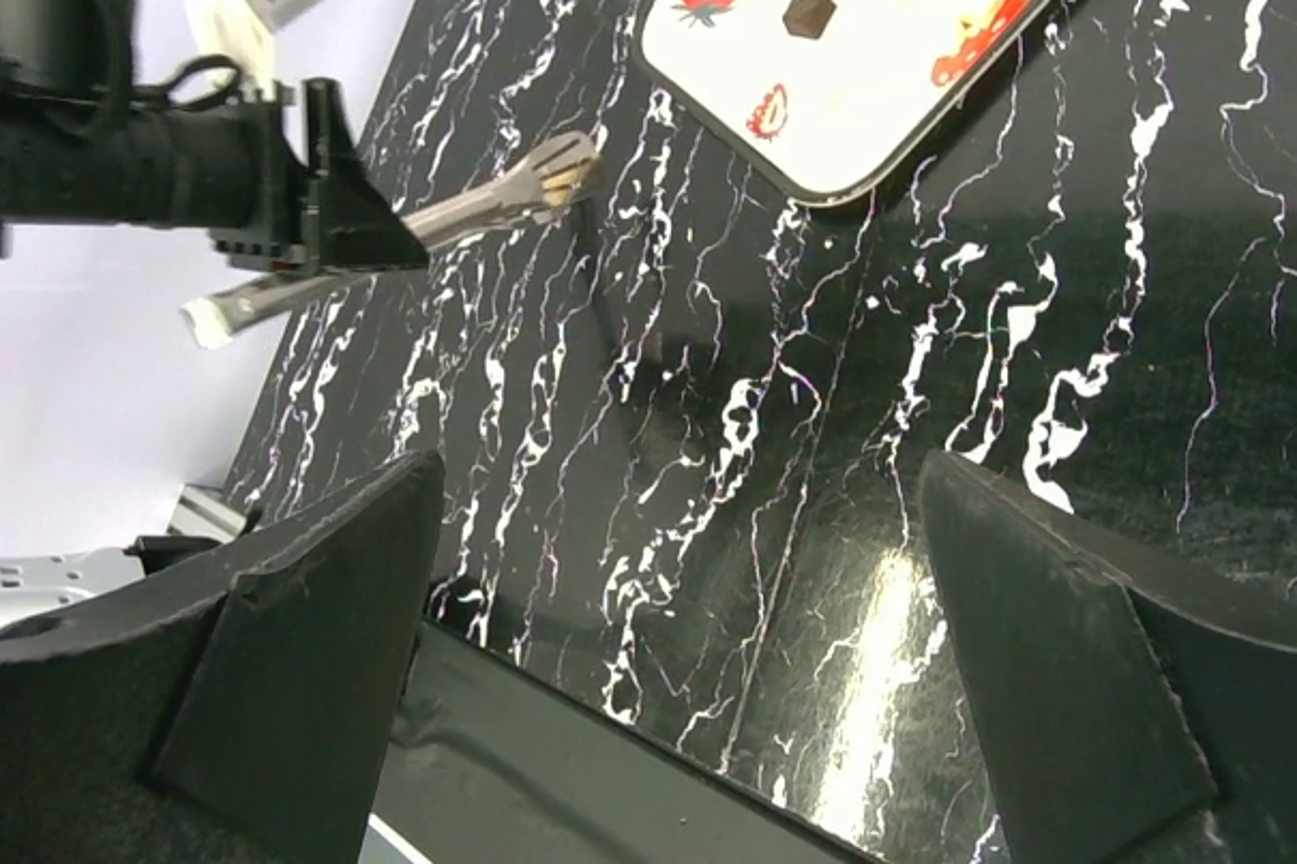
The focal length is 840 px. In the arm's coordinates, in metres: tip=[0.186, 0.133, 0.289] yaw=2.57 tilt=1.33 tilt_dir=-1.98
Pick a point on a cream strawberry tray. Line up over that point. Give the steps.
Cream strawberry tray: pixel (824, 71)
Where the gripper would land: (1051, 615)
Error right in the picture ≈ -0.075 m
Error up in the picture ≈ 0.329 m
Picture right, in the arm's axes = (cos(yaw), sin(yaw)) = (cos(2.57), sin(2.57)) = (-0.841, 0.541)
Picture up, in the arm's axes = (-sin(yaw), cos(yaw)) = (-0.541, -0.841)
Move = error right * picture right + error up * picture up = -0.075 * (-0.841, 0.541) + 0.329 * (-0.541, -0.841) = (-0.115, -0.317) m
Target = tip + move = (0.186, 0.133) + (-0.115, -0.317) = (0.071, -0.184) m
Length of the move = sqrt((-0.115)^2 + (-0.317)^2) = 0.337 m
Lined up already (within 0.02 m)? 0.337 >= 0.02, so no
